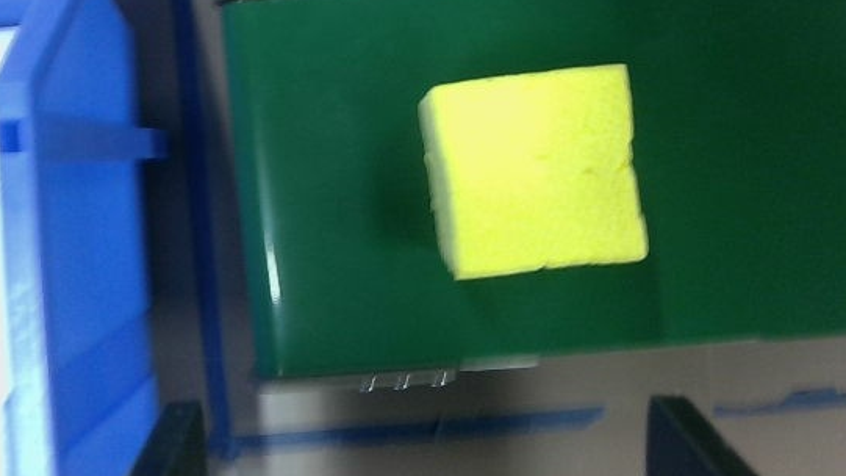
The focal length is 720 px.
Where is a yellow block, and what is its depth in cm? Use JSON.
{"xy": [537, 171], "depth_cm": 25.6}
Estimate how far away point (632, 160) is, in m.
0.28
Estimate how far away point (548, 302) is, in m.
0.28
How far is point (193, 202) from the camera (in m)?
0.35
